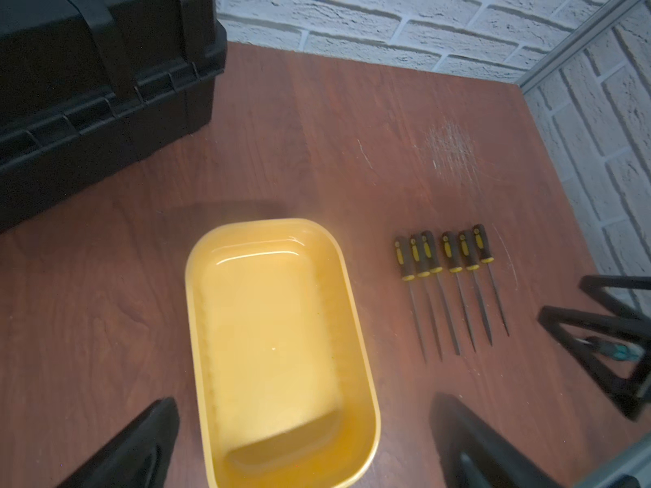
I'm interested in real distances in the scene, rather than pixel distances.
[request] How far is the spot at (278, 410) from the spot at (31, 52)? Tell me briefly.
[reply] Best guess: 344 millimetres.
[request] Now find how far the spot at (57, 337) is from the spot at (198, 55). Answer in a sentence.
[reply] They're about 288 millimetres apart.
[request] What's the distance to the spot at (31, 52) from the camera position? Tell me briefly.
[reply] 166 millimetres from the camera.
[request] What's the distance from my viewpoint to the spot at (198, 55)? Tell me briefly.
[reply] 257 millimetres or so.
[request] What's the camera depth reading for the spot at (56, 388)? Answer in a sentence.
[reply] Its depth is about 234 millimetres.
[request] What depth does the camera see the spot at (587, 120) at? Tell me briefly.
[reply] Around 658 millimetres.
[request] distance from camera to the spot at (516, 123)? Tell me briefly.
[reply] Around 676 millimetres.
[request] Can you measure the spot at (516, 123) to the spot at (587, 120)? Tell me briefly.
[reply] Around 140 millimetres, point to point.
